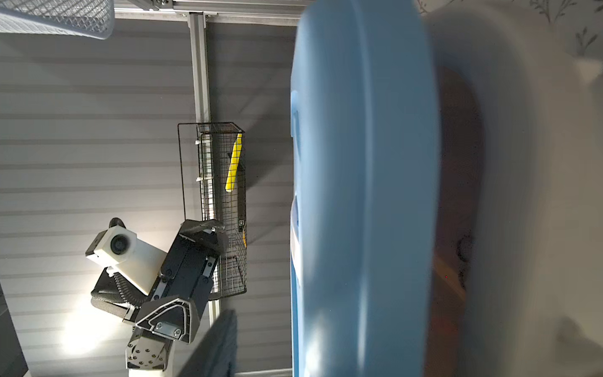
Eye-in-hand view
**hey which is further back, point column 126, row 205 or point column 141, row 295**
Point column 126, row 205 sits farther back.

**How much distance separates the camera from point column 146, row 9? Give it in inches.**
Somewhere near 22.1 in.

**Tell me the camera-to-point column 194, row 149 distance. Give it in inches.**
Approximately 27.7 in.

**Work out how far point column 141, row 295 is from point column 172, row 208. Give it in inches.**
Around 16.1 in, point to point.

